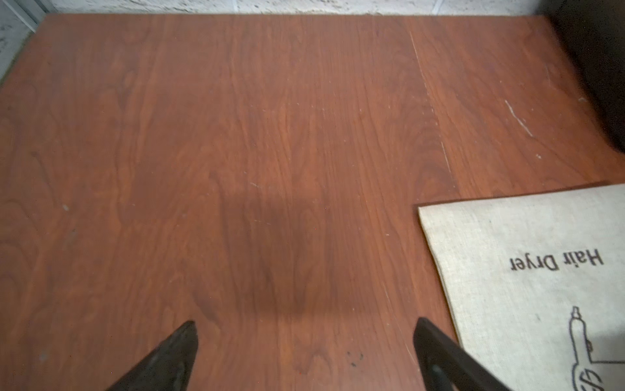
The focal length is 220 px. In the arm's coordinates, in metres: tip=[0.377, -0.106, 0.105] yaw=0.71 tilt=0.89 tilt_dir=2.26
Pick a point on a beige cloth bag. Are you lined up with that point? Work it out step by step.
Beige cloth bag: at (528, 254)
Going straight down, the gripper lands at: (305, 315)
Error right in the picture ≈ 0.201 m
Error up in the picture ≈ 0.046 m
Picture right, in the arm's axes = (cos(yaw), sin(yaw)) = (cos(0.71), sin(0.71)) = (0.758, 0.652)
Picture up, in the arm's axes = (-sin(yaw), cos(yaw)) = (-0.652, 0.758)
Move = error right · picture right + error up · picture up = 0.201 · (0.758, 0.652) + 0.046 · (-0.652, 0.758) = (0.122, 0.166) m
Goal = tip + move = (0.377, -0.106) + (0.122, 0.166) = (0.499, 0.060) m
Distance to move = √(0.122² + 0.166²) = 0.206 m
Lined up (within 0.02 m)? 0.206 ≥ 0.02, so no
